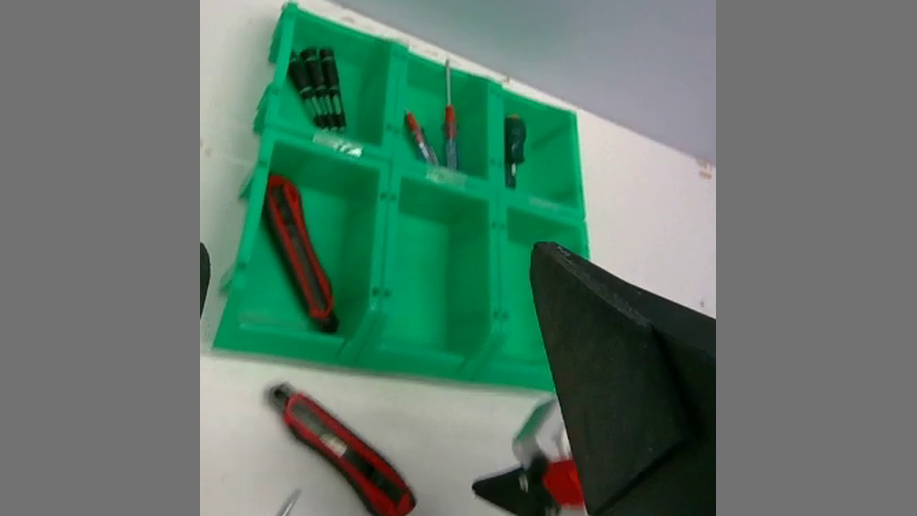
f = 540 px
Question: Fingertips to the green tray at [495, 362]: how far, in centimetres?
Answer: 39.7cm

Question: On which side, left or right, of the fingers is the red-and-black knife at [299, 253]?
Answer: left

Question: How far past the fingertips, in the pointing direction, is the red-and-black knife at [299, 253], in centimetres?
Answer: 18.6cm

